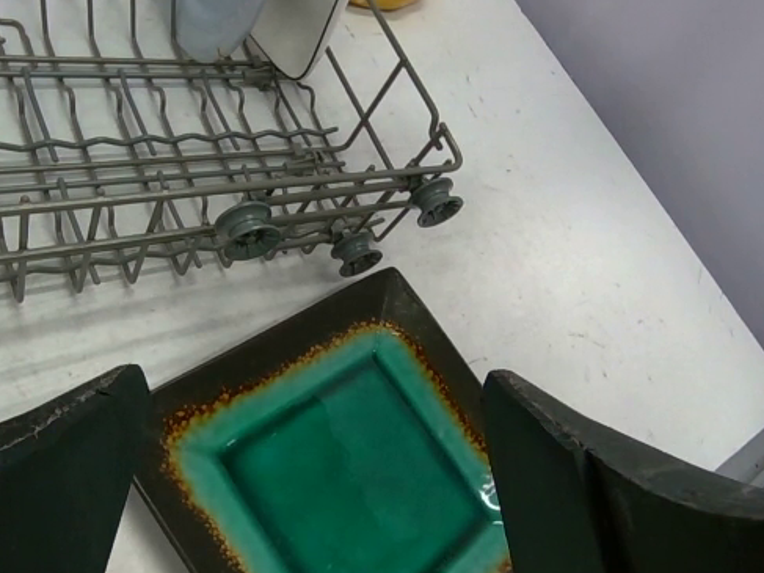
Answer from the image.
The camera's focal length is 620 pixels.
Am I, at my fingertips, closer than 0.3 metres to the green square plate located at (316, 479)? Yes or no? Yes.
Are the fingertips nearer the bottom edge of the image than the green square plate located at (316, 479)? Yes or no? No.
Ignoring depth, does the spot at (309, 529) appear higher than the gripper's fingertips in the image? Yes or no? No.
